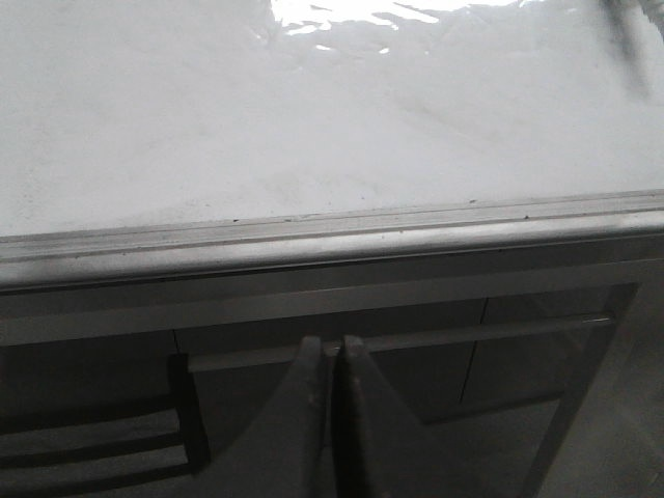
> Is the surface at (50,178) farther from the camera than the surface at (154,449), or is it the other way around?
the surface at (154,449)
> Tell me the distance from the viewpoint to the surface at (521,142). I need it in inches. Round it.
9 inches
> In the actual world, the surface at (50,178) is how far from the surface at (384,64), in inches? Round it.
6 inches
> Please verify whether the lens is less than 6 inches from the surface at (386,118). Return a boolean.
false
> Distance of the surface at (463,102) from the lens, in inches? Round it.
9 inches
